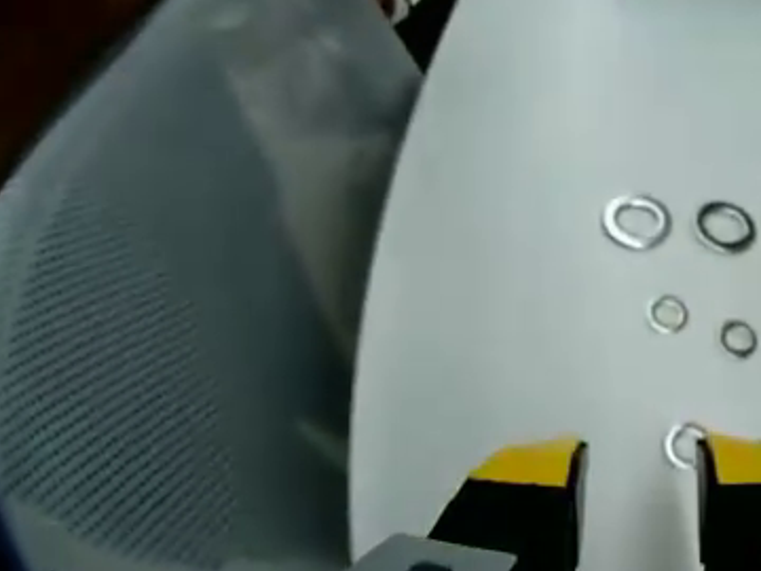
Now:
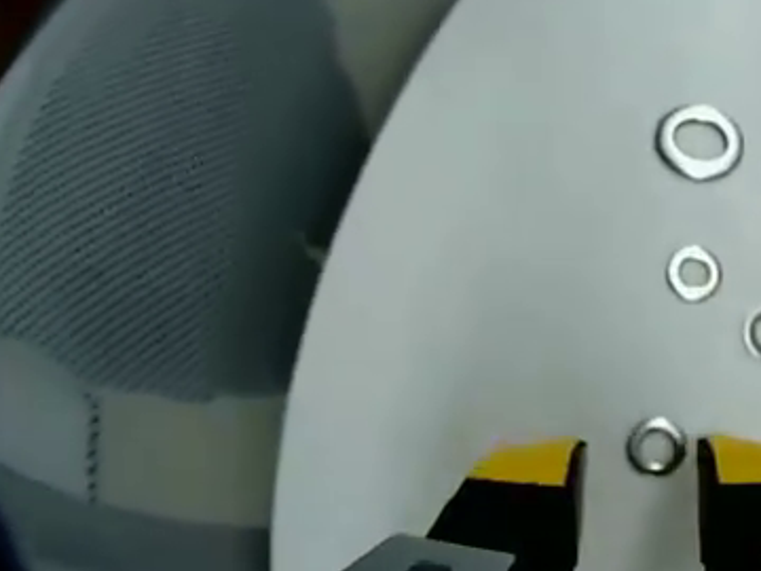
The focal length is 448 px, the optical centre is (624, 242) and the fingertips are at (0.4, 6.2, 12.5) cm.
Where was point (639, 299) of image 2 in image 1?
[629, 342]
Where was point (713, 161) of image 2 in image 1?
[651, 232]
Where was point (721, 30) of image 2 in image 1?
[623, 131]
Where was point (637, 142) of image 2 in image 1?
[588, 233]
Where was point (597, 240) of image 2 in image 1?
[582, 309]
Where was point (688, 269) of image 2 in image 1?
[660, 312]
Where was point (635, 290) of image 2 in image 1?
[624, 337]
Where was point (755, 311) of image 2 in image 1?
[721, 327]
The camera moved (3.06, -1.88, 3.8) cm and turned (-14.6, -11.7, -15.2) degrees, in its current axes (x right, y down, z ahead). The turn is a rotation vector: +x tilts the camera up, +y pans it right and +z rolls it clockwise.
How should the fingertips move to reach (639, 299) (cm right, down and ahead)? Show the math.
Same point in image 1: (629, 342)
Lens distortion: small
Corrected for the turn = (629, 342) rotated by (14.6, 11.7, 15.2) degrees = (709, 238)
Parallax in x = 709 - 639 = 70 px
Pixels from centre = 709 - 624 = 85 px
Depth = (focal length × move right - pixels from centre × move ahead) / parallax = (448 × 3.06 - 85 × 3.8) / 70 = (1370.88 - 323) / 70 = 1047.88 / 70 = 15.0 cm
Right of the camera = (x - centre x) × depth / focal length = (639 - 624) × 15.0 / 448 = 0.5 cm
Down from the camera = (y - centre y) × depth / focal length = (299 - 242) × 15.0 / 448 = 1.9 cm
Offset = (right, down, depth) - fingertips = (0.5, 1.9, 15.0) - (0.4, 6.2, 12.5) = (0.1, -4.3, 2.5) cm
Between the fingers? no
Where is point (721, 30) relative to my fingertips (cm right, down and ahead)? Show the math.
Same point in image 1: (623, 131)
Lens distortion: too large to triangulate
Depth ≈ 20.4 cm
Right of the camera ≈ 4.9 cm
Down from the camera ≈ -10.7 cm
Offset = (right, down, depth) - fingertips = (4.9, -10.7, 20.4) - (0.4, 6.2, 12.5) = (4.5, -16.9, 7.9) cm
Between the fingers? no
